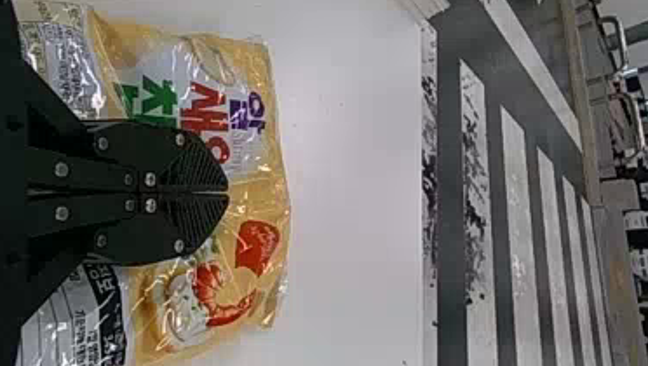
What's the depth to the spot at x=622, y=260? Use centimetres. 593.7 centimetres
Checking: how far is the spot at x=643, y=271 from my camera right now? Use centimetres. 675.9 centimetres
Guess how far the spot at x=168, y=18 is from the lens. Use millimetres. 250 millimetres
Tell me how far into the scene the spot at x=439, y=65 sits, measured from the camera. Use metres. 2.330 metres
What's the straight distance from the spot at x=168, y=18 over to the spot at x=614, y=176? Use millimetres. 6815 millimetres
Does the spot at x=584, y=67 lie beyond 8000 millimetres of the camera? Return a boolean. false
